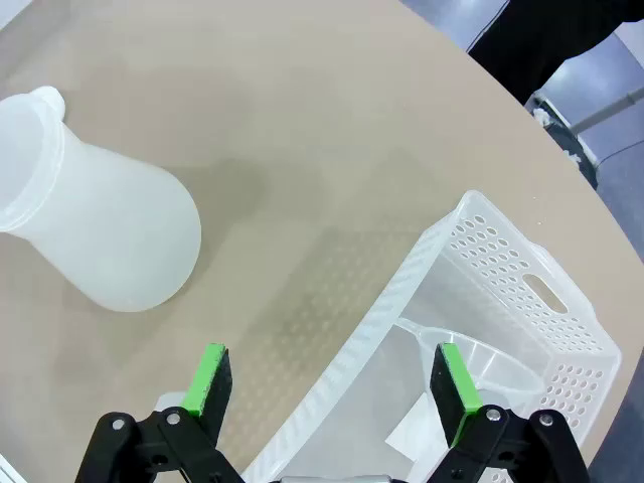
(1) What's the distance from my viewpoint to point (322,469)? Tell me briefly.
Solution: Relative to the camera, point (322,469) sits at a depth of 24.8 cm.
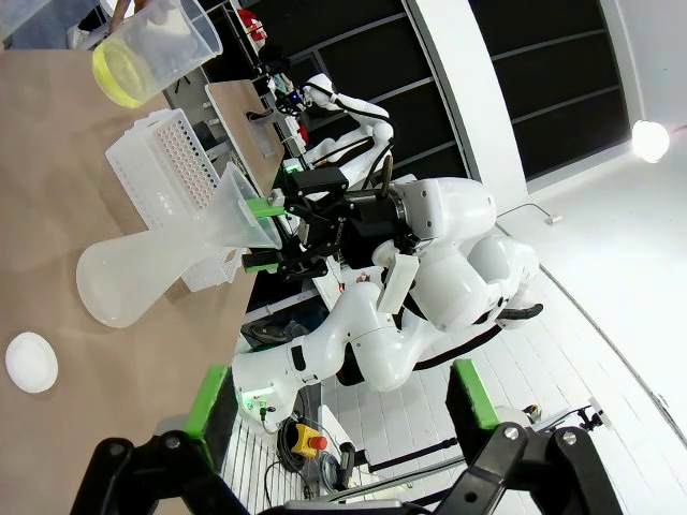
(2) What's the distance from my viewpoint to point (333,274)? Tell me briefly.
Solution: Relative to the camera, point (333,274) sits at a depth of 241.4 cm.
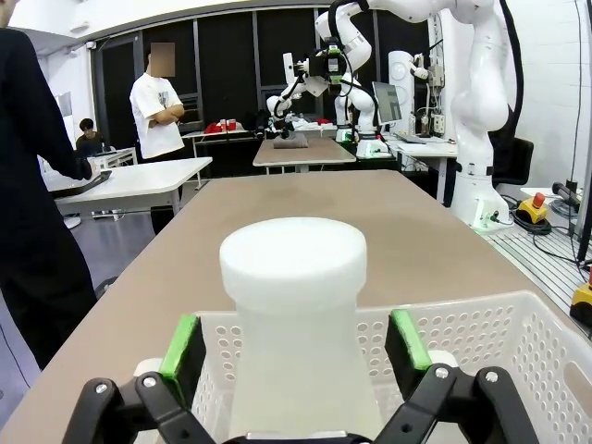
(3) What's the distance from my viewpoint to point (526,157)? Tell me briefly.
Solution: Relative to the camera, point (526,157) sits at a depth of 211.6 cm.
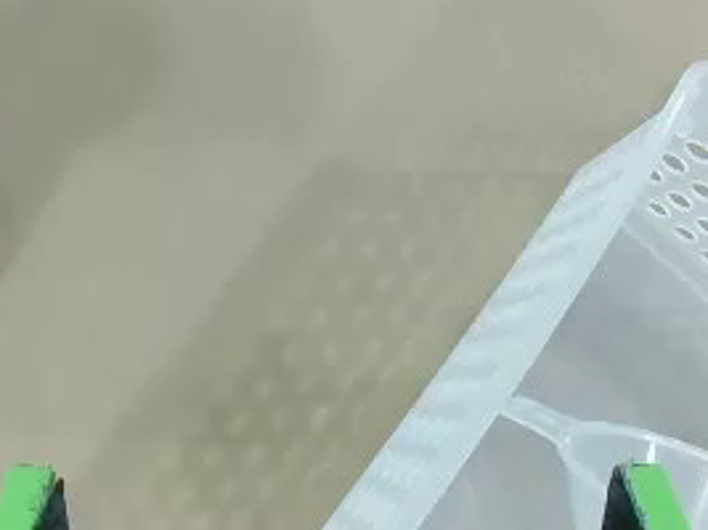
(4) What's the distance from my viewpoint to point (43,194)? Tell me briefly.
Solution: Relative to the camera, point (43,194) sits at a depth of 25.4 cm.
